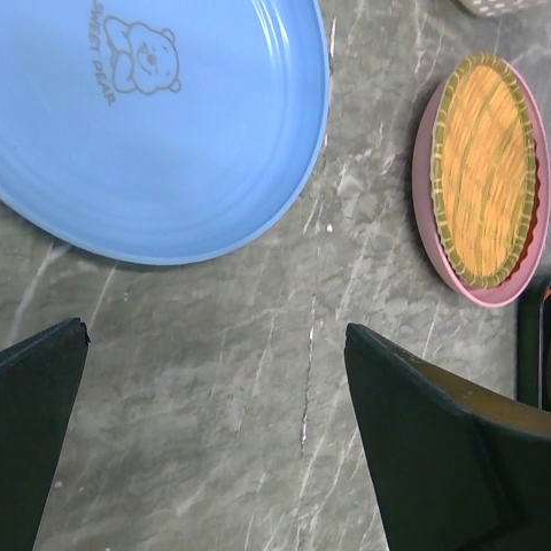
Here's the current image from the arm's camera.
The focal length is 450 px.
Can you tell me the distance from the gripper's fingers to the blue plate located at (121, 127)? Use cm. 11.3 cm.
